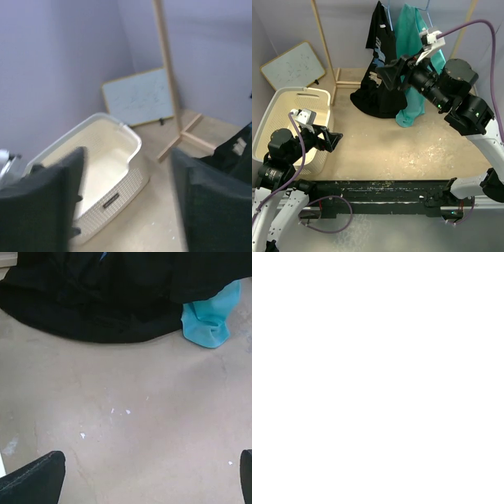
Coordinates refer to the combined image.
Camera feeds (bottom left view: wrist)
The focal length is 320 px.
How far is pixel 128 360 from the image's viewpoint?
50.1cm

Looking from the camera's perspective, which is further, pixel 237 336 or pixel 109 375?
pixel 237 336

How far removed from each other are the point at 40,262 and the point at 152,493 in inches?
15.65

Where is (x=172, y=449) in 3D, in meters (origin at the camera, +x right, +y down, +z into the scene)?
(0.065, 0.100, 0.436)

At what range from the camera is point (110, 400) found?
1.510 ft

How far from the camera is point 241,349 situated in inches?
21.93

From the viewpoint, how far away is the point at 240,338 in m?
0.571

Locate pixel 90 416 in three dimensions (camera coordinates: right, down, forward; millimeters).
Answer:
(-48, 53, 442)

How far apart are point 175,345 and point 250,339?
155mm

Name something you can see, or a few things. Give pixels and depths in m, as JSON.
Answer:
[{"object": "black t-shirt", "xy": [125, 271], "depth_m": 0.455}, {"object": "teal hem", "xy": [210, 319], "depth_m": 0.549}]

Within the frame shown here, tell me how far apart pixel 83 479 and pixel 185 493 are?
13.4 centimetres

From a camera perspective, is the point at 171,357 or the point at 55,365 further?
the point at 171,357

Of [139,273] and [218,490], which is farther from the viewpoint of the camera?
[139,273]

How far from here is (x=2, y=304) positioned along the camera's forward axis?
0.497m

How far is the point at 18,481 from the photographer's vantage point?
106mm

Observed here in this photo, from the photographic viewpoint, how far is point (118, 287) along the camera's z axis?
1.592 ft

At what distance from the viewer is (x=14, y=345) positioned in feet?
1.575

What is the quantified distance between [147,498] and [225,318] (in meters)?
0.346
